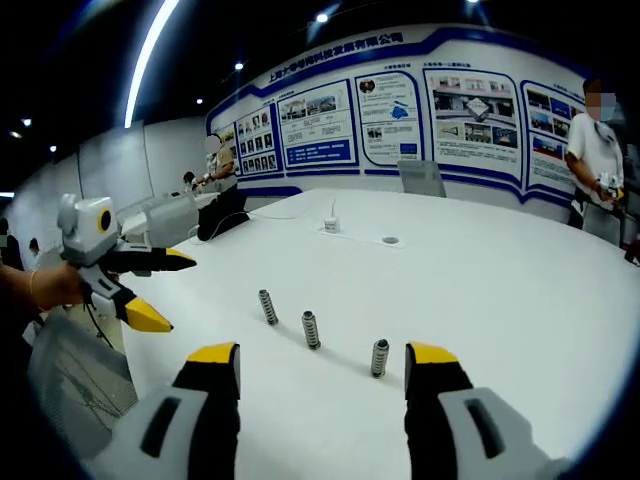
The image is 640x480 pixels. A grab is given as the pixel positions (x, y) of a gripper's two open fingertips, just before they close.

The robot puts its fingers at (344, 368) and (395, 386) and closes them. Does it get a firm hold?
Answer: No

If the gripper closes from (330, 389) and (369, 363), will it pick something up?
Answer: No

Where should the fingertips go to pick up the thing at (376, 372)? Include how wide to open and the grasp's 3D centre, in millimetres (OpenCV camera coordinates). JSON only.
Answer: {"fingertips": [[361, 373], [394, 346]], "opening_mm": 49, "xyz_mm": [57, 117, 192]}

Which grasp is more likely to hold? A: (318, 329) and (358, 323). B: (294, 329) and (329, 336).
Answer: B

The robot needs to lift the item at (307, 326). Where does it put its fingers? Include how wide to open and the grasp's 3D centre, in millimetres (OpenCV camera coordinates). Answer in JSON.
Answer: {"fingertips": [[296, 326], [328, 337]], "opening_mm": 46, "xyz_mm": [-14, 103, 241]}

